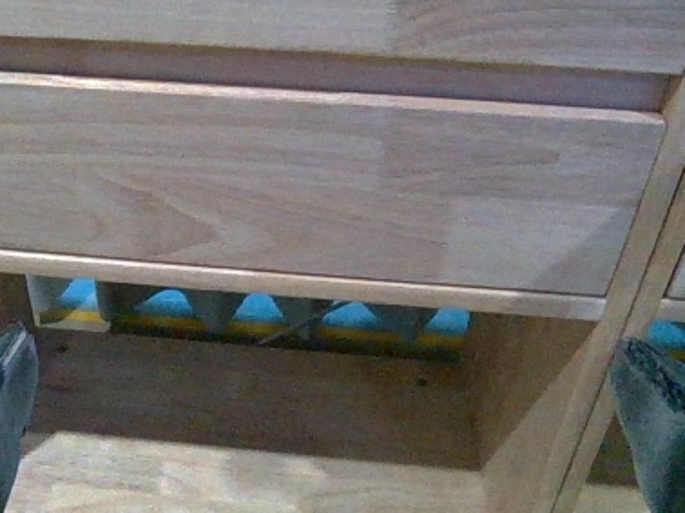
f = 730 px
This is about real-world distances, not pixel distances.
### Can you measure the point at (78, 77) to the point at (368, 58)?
6.9 in.

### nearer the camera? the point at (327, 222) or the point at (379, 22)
The point at (379, 22).

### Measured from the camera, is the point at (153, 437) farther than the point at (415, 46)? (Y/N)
Y.

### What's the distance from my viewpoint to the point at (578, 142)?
17.1 in.

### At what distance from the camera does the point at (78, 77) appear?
16.4 in.

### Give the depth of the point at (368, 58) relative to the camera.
16.1 in.

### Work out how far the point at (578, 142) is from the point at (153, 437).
22.5 in.

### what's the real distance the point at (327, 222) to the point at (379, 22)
5.2 in.

